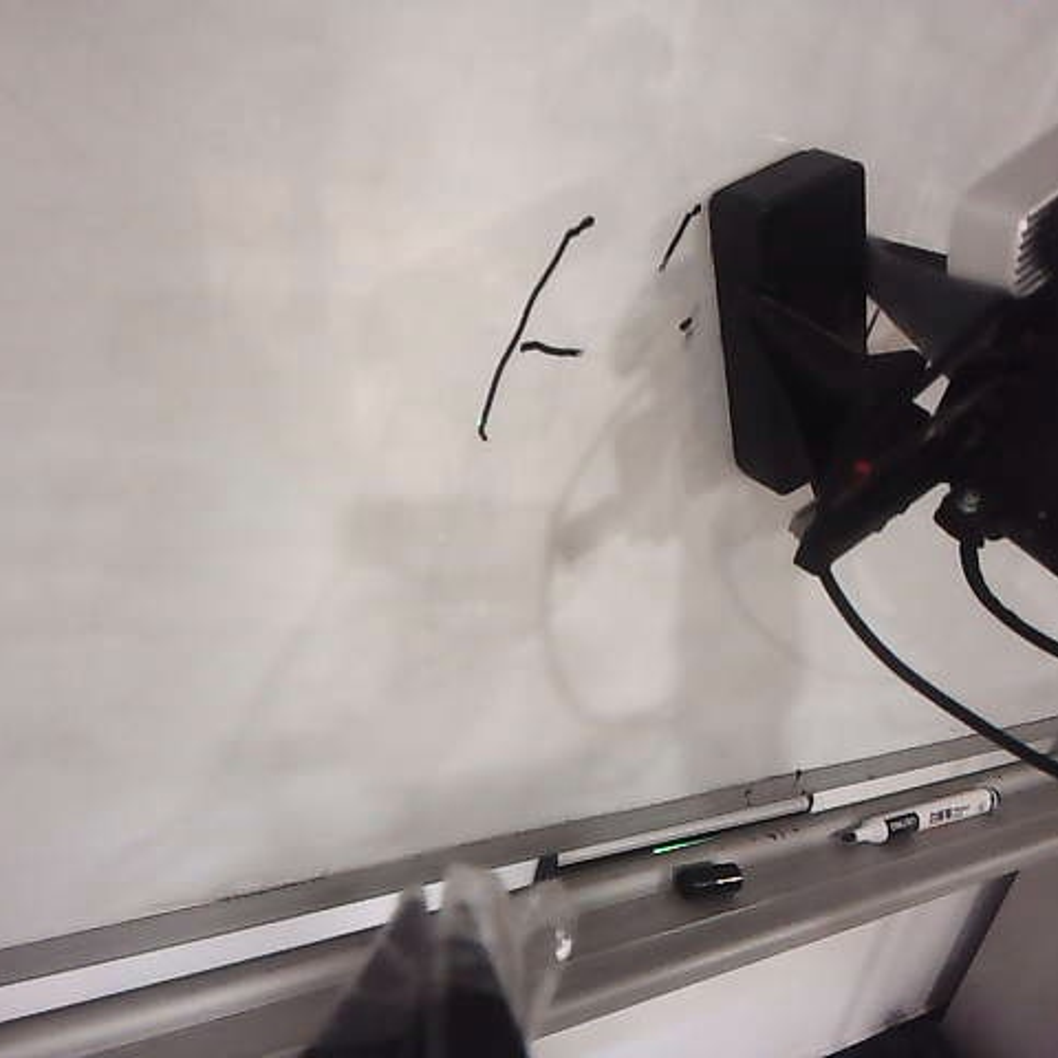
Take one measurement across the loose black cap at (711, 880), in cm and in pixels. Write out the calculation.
True size ≈ 3.6 cm
Endpoints: (675, 880), (741, 880)
Size in the image = 741 - 675 = 66 px
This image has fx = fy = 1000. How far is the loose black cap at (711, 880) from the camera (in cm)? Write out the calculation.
Distance from the camera = focal length * true size / size in the image = 1000 * 3.6 / 66 = 54.5 cm
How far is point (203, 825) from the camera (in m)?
0.386
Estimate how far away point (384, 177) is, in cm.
29.8
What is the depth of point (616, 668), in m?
0.458
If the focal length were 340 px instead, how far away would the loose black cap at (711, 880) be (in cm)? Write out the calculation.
Distance from the camera = focal length * true size / size in the image = 340 * 3.6 / 66 = 18.5 cm
